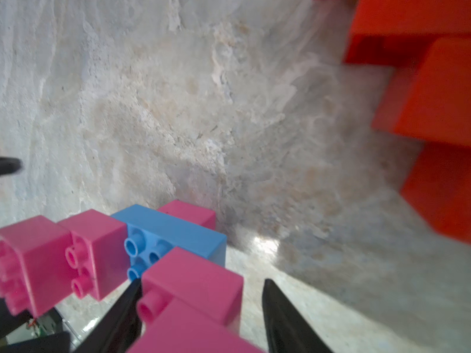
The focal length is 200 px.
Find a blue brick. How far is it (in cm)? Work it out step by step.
Position in the image: (158, 232)
Edges: (124, 243), (213, 230)
Span in the image = √((213 − 124)² + (243 − 230)²) = 90 px
Real span ≈ 4.5 cm
Depth = focal length × real span / span in the image = 200 × 4.5 / 90 = 10.0 cm
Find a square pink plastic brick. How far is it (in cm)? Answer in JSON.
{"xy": [27, 256], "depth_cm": 8.0}
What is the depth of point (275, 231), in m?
0.102
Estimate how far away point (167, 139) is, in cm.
12.5
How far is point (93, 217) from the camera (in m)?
0.107
